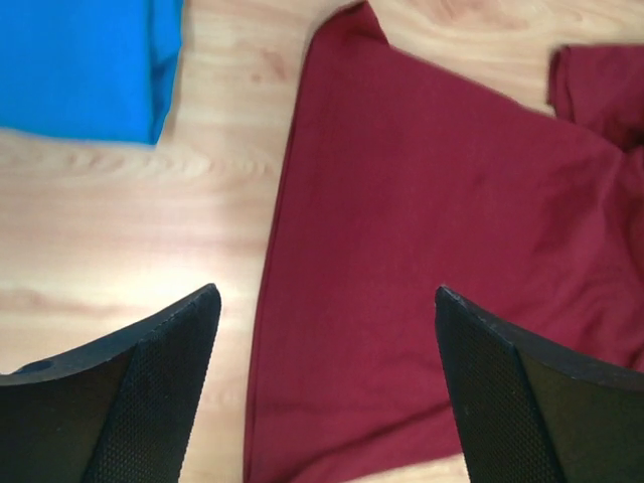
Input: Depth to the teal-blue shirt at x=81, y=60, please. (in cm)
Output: Close to 24.0 centimetres.
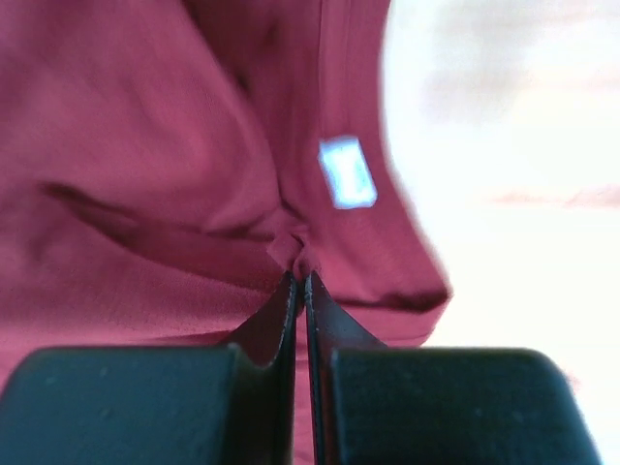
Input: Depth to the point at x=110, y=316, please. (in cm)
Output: Close to 18.1 centimetres.
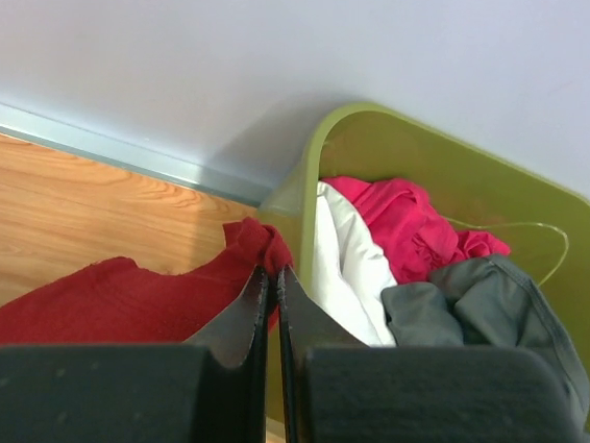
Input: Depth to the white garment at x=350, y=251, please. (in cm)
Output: Close to 34.0 centimetres.
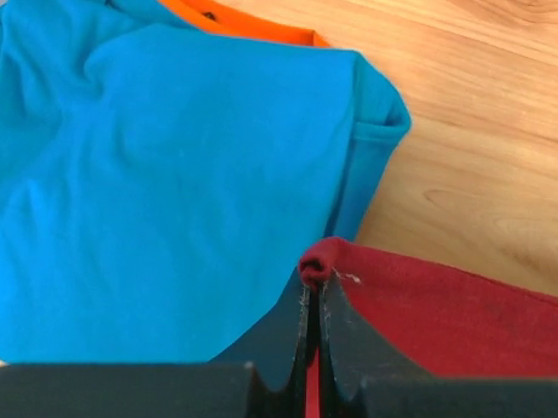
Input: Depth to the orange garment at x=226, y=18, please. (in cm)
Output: Close to 30.2 centimetres.
